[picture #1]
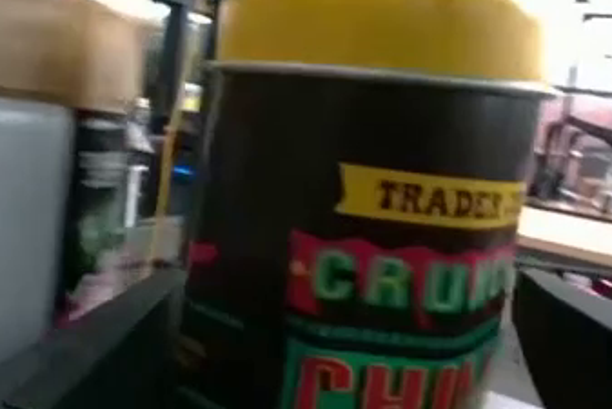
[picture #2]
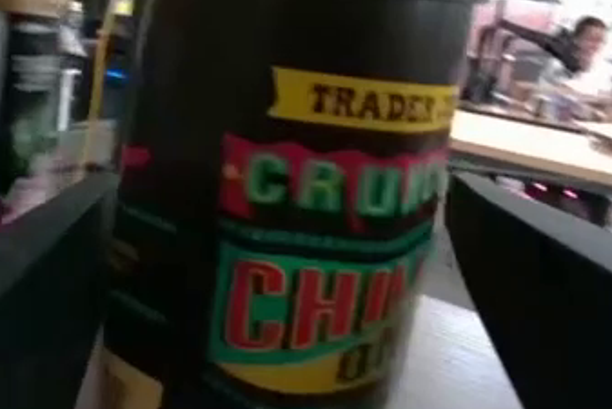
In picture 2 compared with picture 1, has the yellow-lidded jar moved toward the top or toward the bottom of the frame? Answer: toward the top
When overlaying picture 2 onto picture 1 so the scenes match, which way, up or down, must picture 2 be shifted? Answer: down
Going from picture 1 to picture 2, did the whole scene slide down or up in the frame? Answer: up
